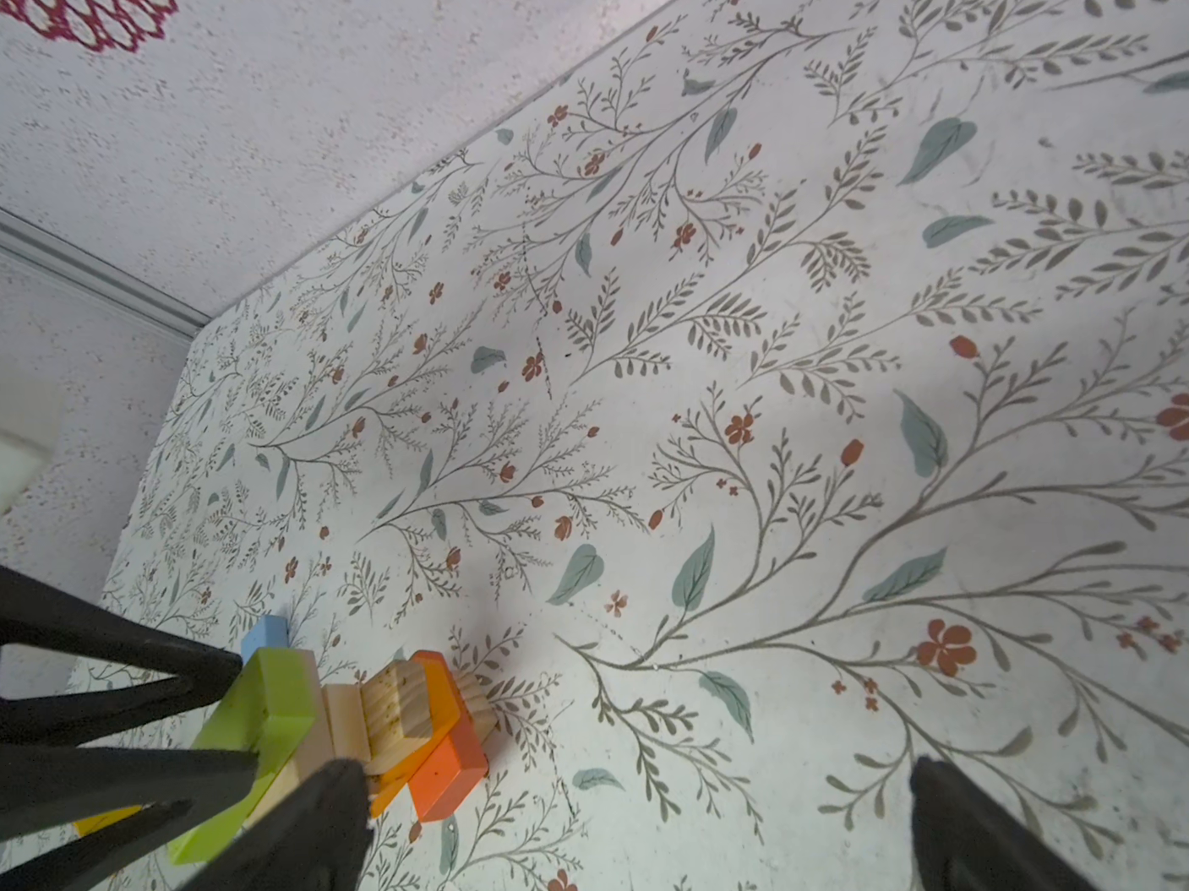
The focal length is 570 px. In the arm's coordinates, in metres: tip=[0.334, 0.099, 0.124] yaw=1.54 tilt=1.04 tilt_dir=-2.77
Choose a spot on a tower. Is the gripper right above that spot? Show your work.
Tower: at (362, 732)
Where the gripper would land: (832, 780)
Gap right in the image ≈ -0.156 m
Gap up in the image ≈ 0.015 m
Image right, in the arm's axes = (cos(yaw), sin(yaw)) = (cos(1.54), sin(1.54)) = (0.031, 1.000)
Image up, in the arm's axes = (-sin(yaw), cos(yaw)) = (-1.000, 0.031)
Move = gap right × image right + gap up × image up = -0.156 × (0.031, 1.000) + 0.015 × (-1.000, 0.031) = (-0.020, -0.156) m
Target = tip + move = (0.334, 0.099) + (-0.020, -0.156) = (0.314, -0.057) m
Length of the move = √((-0.020)² + (-0.156)²) = 0.157 m
Lined up (within 0.02 m)? 0.157 ≥ 0.02, so no
